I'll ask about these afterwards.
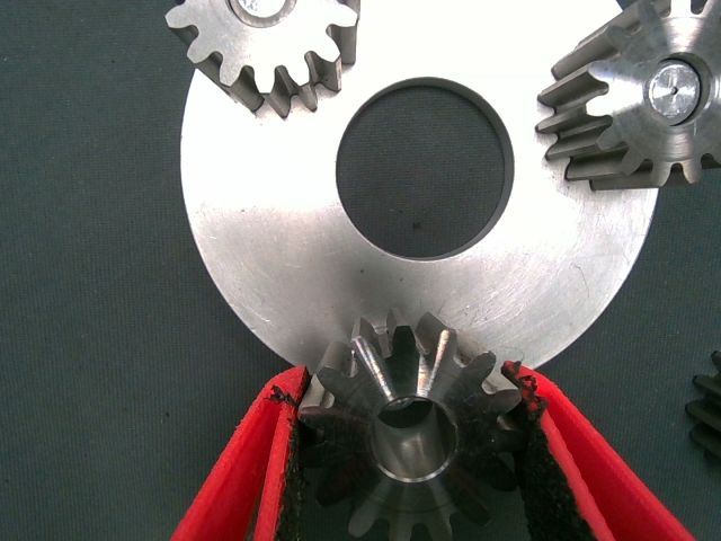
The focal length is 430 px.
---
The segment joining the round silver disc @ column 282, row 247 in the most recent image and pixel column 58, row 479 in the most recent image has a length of 10.5 centimetres.
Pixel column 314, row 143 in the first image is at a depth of 11.8 centimetres.
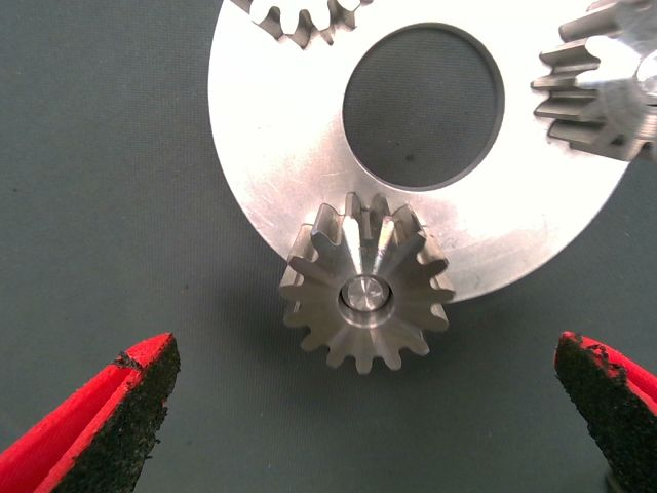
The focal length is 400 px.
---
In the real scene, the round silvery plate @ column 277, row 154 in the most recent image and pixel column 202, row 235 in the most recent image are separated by 4.4 centimetres, point to point.
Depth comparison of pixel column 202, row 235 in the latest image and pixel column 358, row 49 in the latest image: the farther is pixel column 202, row 235 in the latest image.
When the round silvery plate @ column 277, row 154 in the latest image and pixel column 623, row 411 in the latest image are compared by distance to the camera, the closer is pixel column 623, row 411 in the latest image.
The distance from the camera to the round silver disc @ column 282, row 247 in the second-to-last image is 12.1 centimetres.
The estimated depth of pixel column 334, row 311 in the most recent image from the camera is 11.1 centimetres.
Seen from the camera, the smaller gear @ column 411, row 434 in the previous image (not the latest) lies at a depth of 8.3 centimetres.
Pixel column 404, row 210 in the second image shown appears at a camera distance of 12.6 centimetres.
